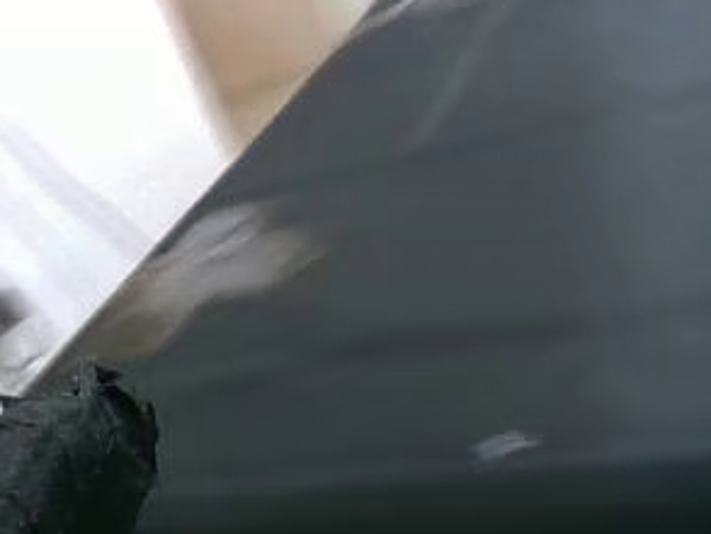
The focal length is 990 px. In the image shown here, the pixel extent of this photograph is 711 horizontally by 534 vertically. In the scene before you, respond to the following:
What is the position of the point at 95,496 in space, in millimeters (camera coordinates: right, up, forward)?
(-23, -20, 88)

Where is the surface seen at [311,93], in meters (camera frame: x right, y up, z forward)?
(-0.032, 0.128, 0.737)

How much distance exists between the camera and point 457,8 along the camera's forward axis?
795mm

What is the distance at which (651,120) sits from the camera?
460 mm

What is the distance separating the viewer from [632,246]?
0.363 meters

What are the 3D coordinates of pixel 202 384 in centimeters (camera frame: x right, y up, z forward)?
(-6.0, -4.7, 39.5)

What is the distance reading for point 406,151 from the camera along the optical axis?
551 millimetres

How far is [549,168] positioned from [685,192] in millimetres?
82

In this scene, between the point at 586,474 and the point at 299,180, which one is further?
the point at 299,180

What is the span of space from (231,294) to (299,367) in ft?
0.323

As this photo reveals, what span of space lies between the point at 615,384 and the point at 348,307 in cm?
14.1

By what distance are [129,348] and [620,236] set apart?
22.4 centimetres

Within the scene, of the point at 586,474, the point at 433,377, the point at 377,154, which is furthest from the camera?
the point at 377,154

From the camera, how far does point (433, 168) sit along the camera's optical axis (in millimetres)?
513

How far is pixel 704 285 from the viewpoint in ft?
1.056

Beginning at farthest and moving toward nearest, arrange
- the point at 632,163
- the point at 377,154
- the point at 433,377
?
the point at 377,154 > the point at 632,163 > the point at 433,377

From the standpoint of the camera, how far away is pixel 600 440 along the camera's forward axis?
0.897 ft

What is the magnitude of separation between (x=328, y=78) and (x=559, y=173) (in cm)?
34.2

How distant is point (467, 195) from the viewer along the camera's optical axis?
18.38 inches

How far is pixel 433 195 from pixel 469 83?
159mm

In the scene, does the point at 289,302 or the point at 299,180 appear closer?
the point at 289,302

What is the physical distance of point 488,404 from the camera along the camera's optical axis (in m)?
0.309

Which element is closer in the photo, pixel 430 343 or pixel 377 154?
pixel 430 343
